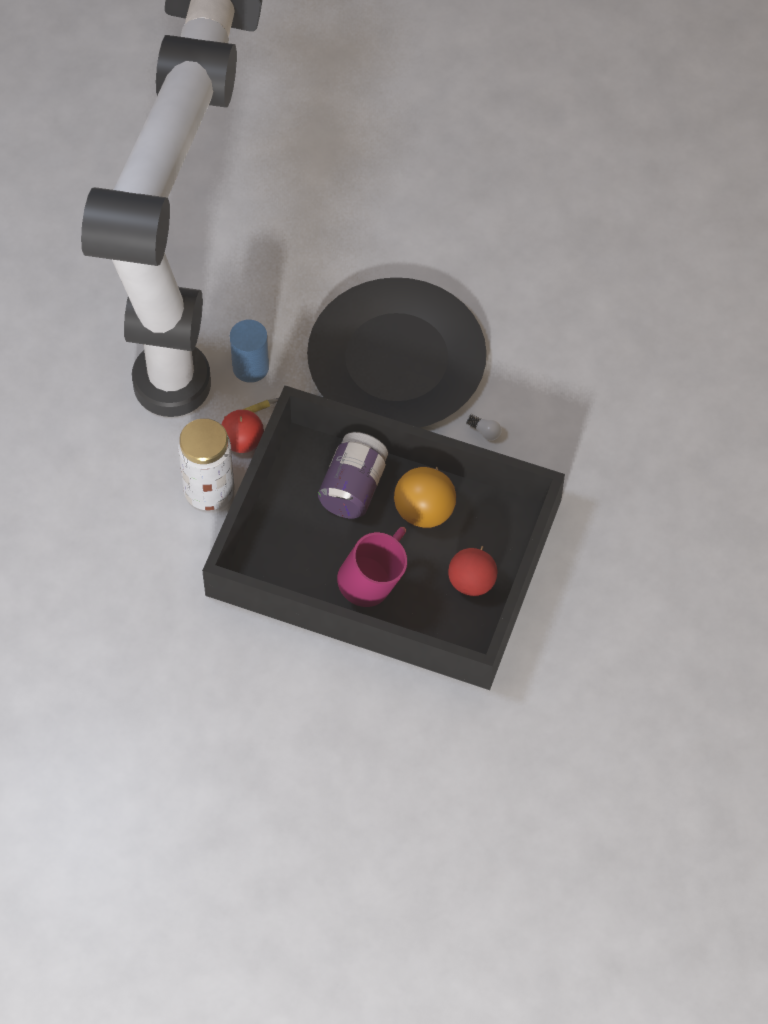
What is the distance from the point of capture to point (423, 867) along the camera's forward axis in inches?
128.40

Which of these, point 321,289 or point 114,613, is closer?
point 114,613

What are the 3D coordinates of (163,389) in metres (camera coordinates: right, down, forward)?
(-0.302, -0.168, 3.546)

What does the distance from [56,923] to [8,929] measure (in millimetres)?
60

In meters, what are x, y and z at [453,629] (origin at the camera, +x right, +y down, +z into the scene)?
(0.092, 0.155, 3.415)

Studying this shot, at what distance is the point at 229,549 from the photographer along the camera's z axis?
3.433 m

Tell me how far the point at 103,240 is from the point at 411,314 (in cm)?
70.6

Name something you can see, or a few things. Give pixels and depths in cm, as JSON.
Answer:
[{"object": "mug", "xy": [372, 568], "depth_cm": 341.4}, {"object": "bulb", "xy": [485, 427], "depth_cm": 353.5}]

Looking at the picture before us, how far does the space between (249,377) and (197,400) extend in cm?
8.3

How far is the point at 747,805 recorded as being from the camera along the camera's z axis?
3304 millimetres

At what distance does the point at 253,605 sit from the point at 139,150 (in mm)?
635

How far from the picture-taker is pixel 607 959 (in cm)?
320.6

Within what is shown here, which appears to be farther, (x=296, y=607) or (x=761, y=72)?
(x=761, y=72)

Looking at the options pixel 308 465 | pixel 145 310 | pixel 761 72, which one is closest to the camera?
pixel 145 310

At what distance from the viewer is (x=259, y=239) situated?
370.9 centimetres

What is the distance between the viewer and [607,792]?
3311mm

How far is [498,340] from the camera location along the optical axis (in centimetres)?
363.1

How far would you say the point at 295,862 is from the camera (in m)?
3.263
